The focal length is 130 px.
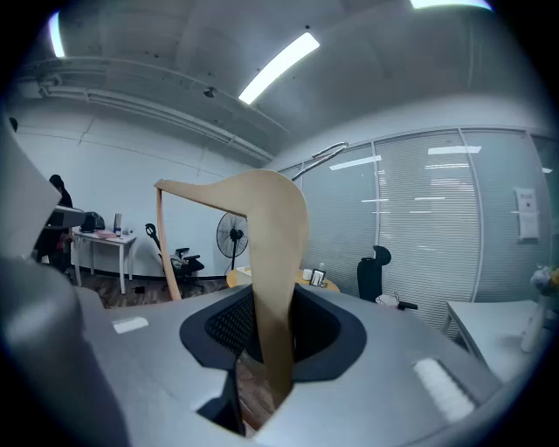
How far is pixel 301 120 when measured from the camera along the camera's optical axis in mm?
2086

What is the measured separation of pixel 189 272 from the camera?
64.04 inches

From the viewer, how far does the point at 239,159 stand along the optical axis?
2602mm

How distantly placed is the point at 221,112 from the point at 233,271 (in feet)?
9.484

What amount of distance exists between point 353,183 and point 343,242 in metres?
0.690

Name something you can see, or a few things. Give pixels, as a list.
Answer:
- metal hook (319, 157)
- wooden clothes hanger (274, 261)

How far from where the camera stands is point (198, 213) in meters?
2.139

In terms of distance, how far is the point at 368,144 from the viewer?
1257 mm

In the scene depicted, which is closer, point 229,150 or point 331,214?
point 331,214

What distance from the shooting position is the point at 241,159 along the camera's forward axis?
262.4 centimetres

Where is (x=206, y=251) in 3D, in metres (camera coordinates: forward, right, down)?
(2.237, -1.338, 0.527)

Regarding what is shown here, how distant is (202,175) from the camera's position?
2.142 m

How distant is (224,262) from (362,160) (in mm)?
2809

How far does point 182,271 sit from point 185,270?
0.059 metres

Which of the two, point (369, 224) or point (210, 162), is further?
point (210, 162)

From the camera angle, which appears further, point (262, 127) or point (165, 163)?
point (262, 127)

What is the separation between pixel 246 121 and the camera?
2322mm

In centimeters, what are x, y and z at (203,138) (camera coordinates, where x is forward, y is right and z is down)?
(208.5, -143.9, -161.3)
